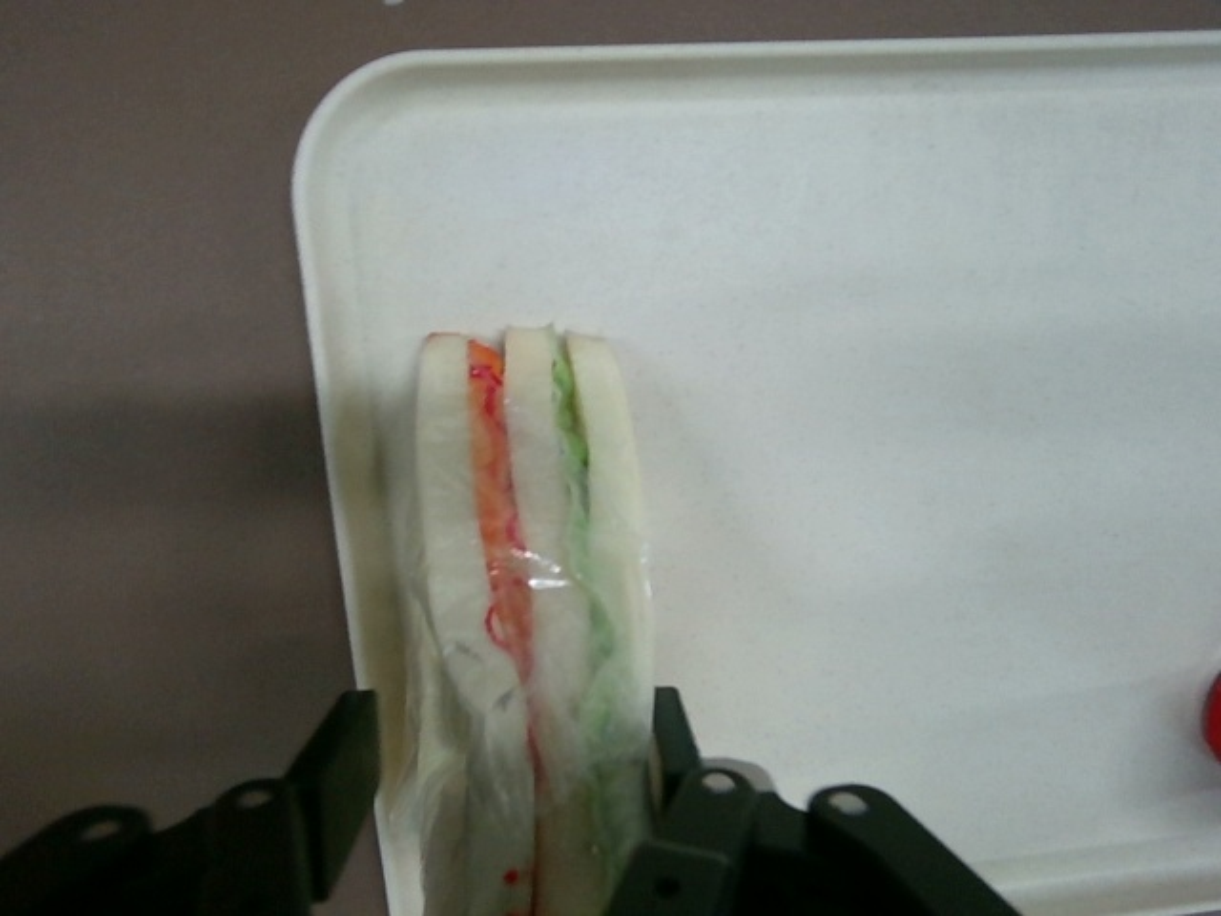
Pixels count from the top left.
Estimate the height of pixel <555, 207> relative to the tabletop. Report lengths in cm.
0.0 cm
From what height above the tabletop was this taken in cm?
20.5 cm
